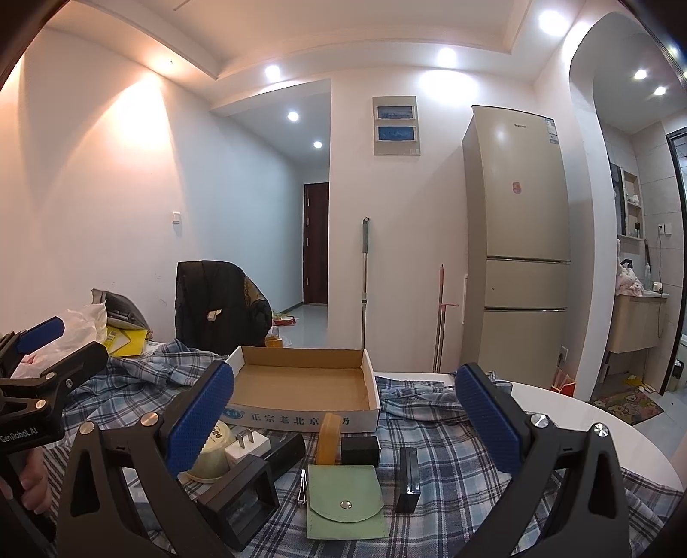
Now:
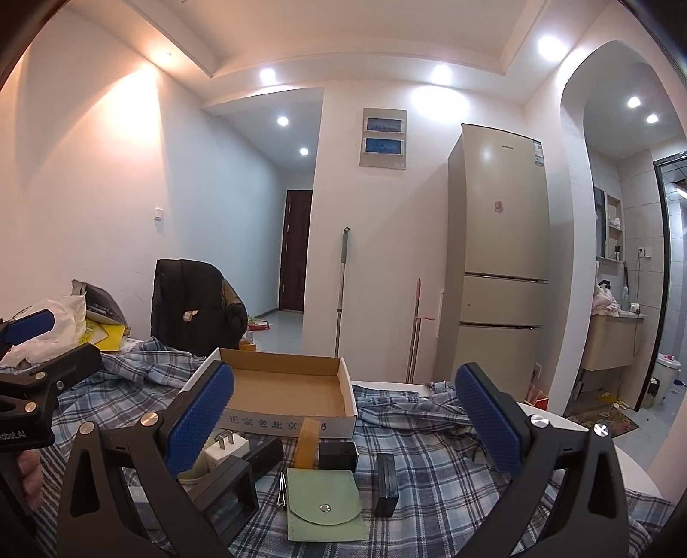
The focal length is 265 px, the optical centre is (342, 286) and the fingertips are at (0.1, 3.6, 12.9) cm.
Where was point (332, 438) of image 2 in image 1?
[356, 433]
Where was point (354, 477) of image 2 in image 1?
[376, 473]
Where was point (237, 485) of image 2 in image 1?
[256, 484]
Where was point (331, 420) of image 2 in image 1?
[354, 413]
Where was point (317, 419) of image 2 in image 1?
[339, 414]
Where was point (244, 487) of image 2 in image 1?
[263, 486]
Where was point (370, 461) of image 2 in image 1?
[393, 455]
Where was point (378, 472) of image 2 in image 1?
[400, 467]
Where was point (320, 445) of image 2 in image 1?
[342, 440]
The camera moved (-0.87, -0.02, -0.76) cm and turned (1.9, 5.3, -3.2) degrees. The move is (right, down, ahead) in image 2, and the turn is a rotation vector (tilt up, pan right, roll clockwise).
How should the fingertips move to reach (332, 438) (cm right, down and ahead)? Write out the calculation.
In image 1: (356, 433)
Lens distortion: too large to triangulate
Depth ≈ 30.8 cm
Right of the camera ≈ -1.2 cm
Down from the camera ≈ 20.2 cm
From the fingertips = (right, down, depth) − fingertips = (-1.2, 20.2, 30.8) − (0.1, 3.6, 12.9) = (-1.3, 16.6, 17.9) cm
If I closed now, would that point be between the fingertips? no
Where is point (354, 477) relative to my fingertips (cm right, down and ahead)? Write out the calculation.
In image 1: (376, 473)
Lens distortion: too large to triangulate
Depth ≈ 22.5 cm
Right of the camera ≈ 1.2 cm
Down from the camera ≈ 20.2 cm
From the fingertips = (right, down, depth) − fingertips = (1.2, 20.2, 22.5) − (0.1, 3.6, 12.9) = (1.1, 16.6, 9.6) cm
If I closed now, would that point be between the fingertips? no
